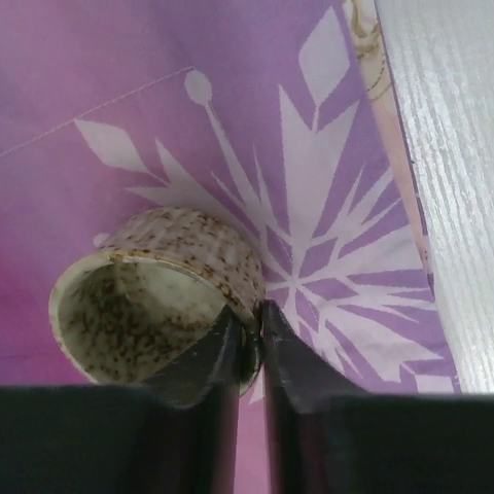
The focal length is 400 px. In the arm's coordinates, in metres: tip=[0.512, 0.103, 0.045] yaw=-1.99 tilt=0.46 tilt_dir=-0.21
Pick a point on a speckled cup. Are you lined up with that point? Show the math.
Speckled cup: pixel (161, 298)
Spot straight below the gripper: (252, 305)
Gap right in the picture: about -0.037 m
Gap up in the picture: about -0.005 m
Picture right, in the arm's axes = (cos(yaw), sin(yaw)) = (cos(-1.99), sin(-1.99)) = (-0.407, -0.913)
Picture up, in the arm's axes = (-sin(yaw), cos(yaw)) = (0.913, -0.407)
Move = gap right * picture right + gap up * picture up = -0.037 * (-0.407, -0.913) + (-0.005) * (0.913, -0.407) = (0.010, 0.036) m
Goal = tip + move = (0.512, 0.103) + (0.010, 0.036) = (0.522, 0.139) m
Length of the move = sqrt(0.010^2 + 0.036^2) = 0.037 m
Lined up (within 0.02 m)? 0.037 >= 0.02, so no
